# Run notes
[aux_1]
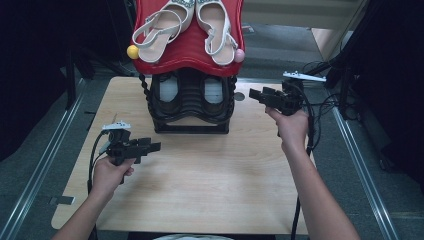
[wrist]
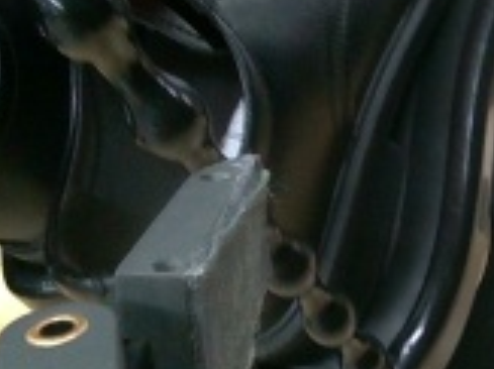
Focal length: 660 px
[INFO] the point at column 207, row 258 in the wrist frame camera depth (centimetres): 7.4
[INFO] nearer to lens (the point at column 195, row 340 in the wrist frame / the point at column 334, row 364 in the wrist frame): point at column 195, row 340 in the wrist frame
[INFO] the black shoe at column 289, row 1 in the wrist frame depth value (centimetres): 20.4
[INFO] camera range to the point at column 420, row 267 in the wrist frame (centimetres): 22.3
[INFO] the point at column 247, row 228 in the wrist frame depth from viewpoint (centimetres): 8.8
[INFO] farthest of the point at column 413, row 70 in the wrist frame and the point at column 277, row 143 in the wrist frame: point at column 413, row 70 in the wrist frame
